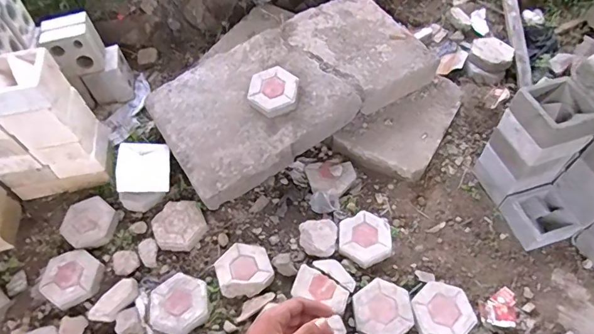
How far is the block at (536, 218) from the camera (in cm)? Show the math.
Edges: (523, 192), (557, 242)
Real span ~ 23.5 cm
Apparent span = sqrt((557 - 523)**2 + (242 - 192)**2) = 60 px
Focal length ~ 420 px
Depth = focal length * real span / apparent span = 420 * 23.5 / 60 = 164.5 cm
